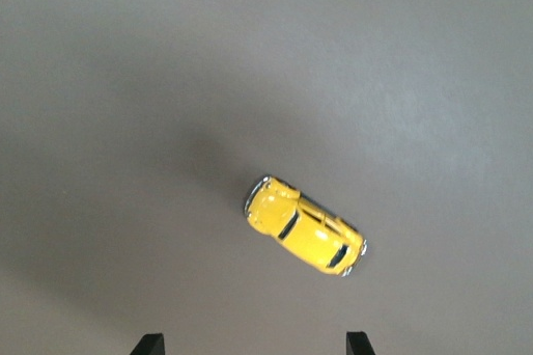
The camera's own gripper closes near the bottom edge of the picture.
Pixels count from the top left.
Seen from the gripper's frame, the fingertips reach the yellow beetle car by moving 1 cm right, 3 cm up and 18 cm forward.
